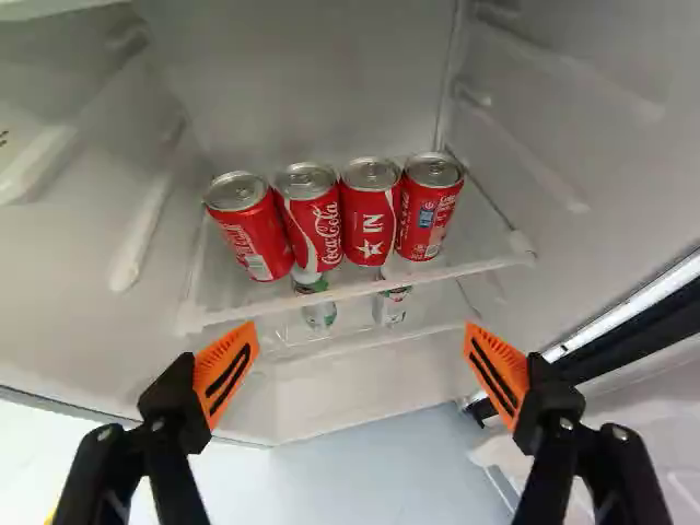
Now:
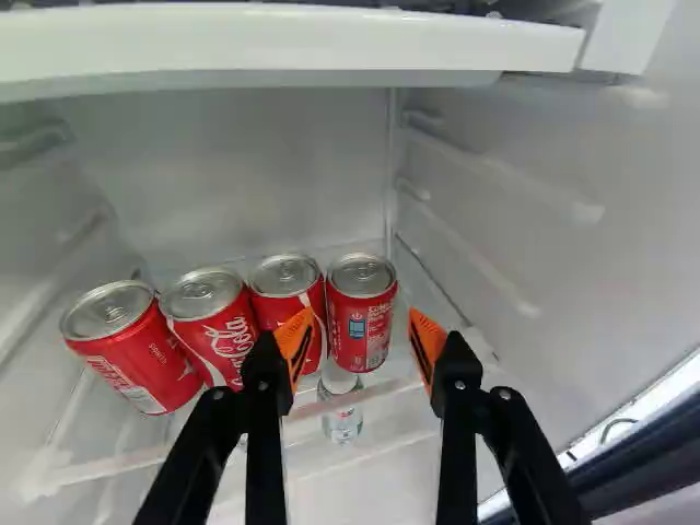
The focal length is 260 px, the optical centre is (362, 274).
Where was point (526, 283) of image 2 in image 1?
[578, 183]
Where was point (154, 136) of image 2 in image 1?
[224, 35]
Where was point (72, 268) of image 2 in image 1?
[175, 167]
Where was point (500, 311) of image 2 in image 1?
[547, 212]
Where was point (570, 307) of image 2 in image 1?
[615, 201]
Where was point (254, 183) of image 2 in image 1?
[313, 87]
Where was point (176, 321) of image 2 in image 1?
[292, 200]
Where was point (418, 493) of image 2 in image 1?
[441, 375]
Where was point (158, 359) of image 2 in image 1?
[272, 234]
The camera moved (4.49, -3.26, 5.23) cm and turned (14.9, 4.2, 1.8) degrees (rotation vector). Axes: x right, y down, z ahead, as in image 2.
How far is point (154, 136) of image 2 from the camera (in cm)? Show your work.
Match in image 1: (224, 35)
Lens distortion: too large to triangulate
Depth by eye ≈ 28.6 cm
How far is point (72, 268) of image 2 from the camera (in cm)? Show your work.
Match in image 1: (175, 167)
Lens distortion: too large to triangulate
Depth by eye ≈ 24.3 cm
